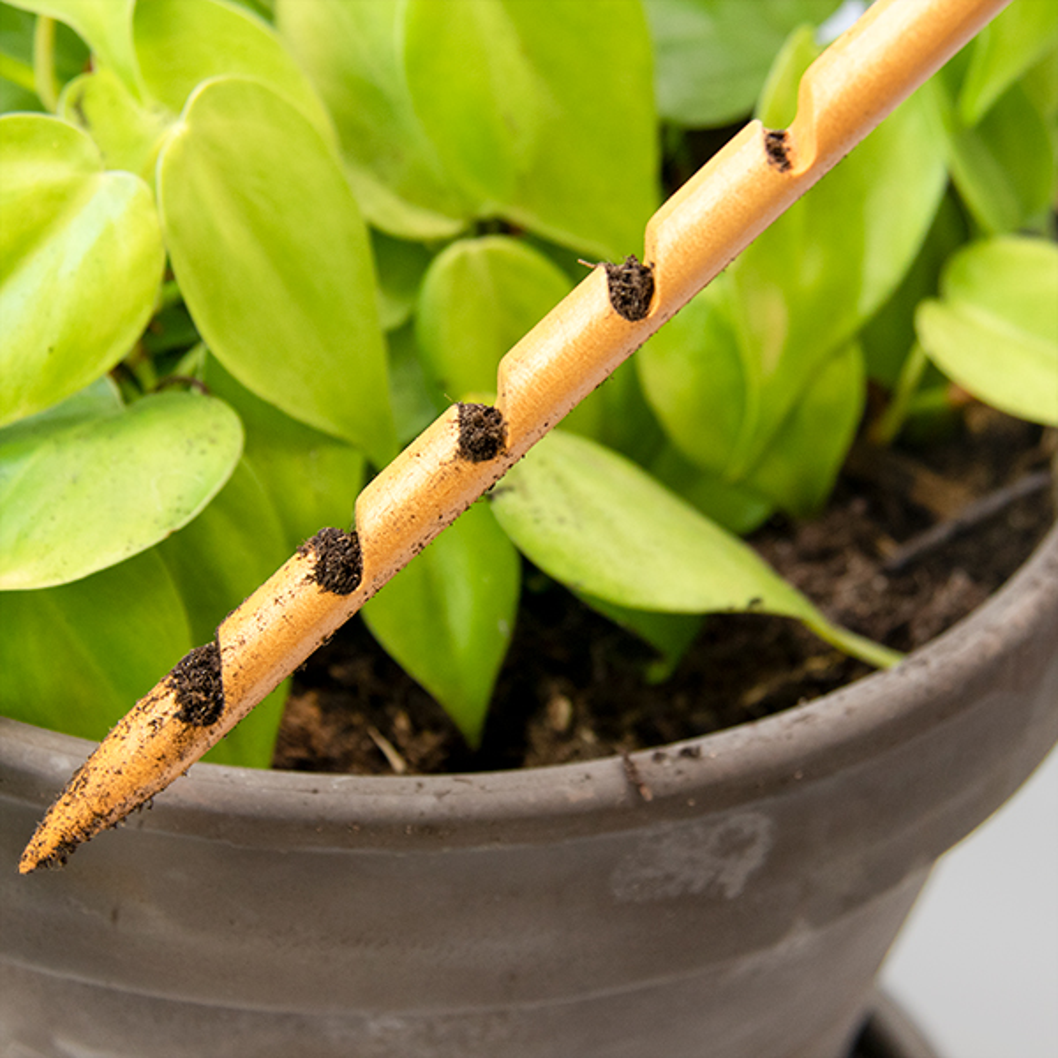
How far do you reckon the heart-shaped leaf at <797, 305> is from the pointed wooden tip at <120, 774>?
The direct distance between the heart-shaped leaf at <797, 305> and the pointed wooden tip at <120, 774> works out to 18.0 cm.
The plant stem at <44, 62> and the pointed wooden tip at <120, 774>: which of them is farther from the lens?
Checking the plant stem at <44, 62> against the pointed wooden tip at <120, 774>, the farther from the camera turns out to be the plant stem.
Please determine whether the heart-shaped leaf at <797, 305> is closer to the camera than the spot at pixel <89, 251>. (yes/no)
no
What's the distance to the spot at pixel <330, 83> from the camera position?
Relative to the camera, the spot at pixel <330, 83> sits at a depth of 35.5 cm.
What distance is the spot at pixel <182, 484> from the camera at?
The estimated depth of the spot at pixel <182, 484> from the camera is 30.0 cm.
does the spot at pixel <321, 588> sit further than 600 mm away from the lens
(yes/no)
no
